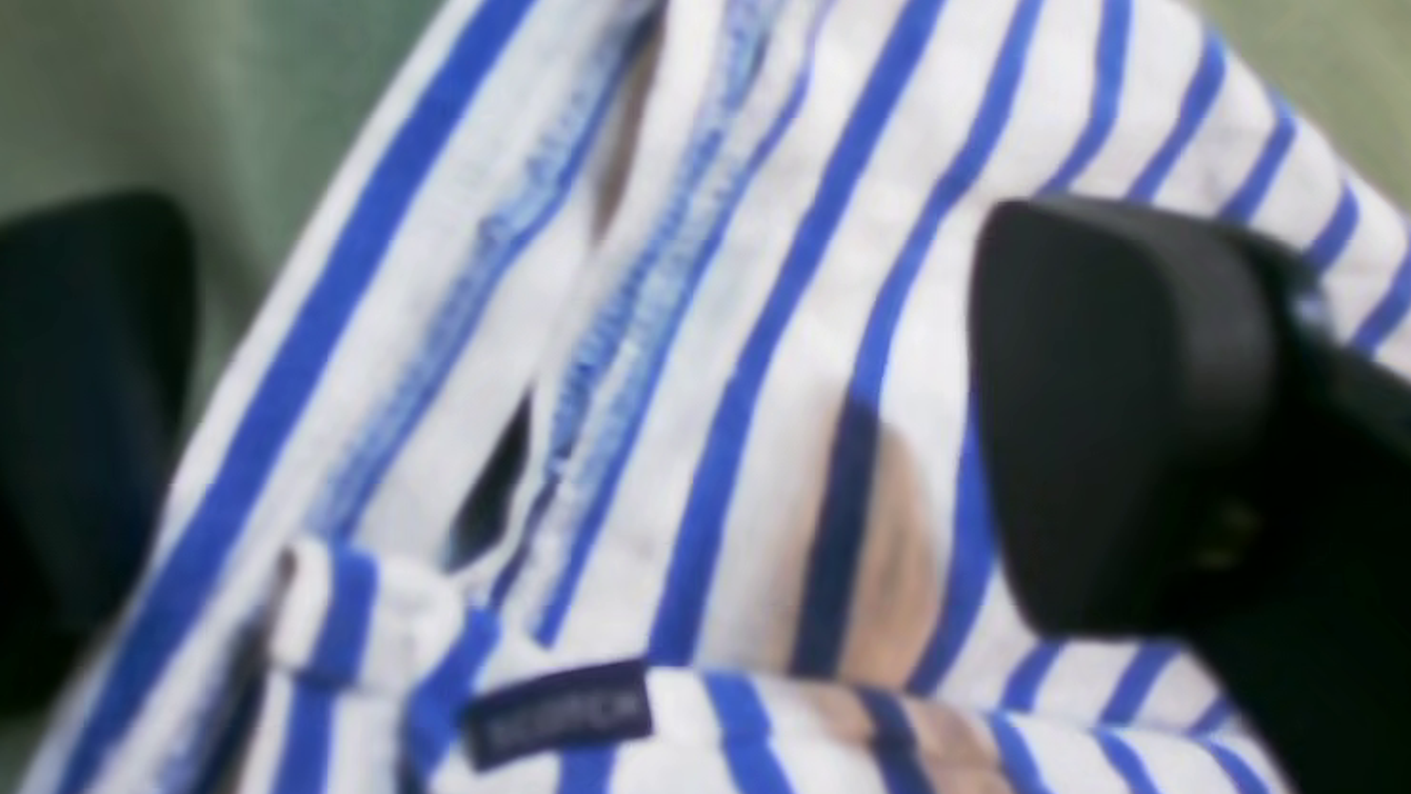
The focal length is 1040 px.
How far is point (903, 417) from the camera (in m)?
0.129
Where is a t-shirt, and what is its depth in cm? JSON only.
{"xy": [798, 259], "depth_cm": 12.6}
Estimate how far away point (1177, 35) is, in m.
0.141
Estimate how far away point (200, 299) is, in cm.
11.5
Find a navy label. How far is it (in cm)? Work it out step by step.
Pixel: (555, 714)
Edges: (463, 733), (648, 695)
Apparent span = sqrt((648 - 463)^2 + (733 - 695)^2) = 189 px
Real span ≈ 1.9 cm
Depth = focal length * real span / apparent span = 1040 * 1.9 / 189 = 10.5 cm
